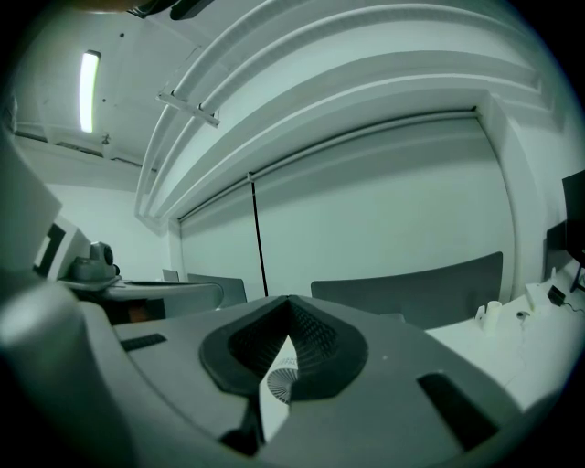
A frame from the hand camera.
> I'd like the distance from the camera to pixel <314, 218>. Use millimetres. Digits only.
820
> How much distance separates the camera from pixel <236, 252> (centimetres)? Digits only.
116.8
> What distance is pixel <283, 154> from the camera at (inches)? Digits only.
35.6
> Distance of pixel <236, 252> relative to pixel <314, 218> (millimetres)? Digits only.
770
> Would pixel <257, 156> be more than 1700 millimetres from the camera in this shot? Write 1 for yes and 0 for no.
0
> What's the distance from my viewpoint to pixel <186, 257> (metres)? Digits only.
1.741
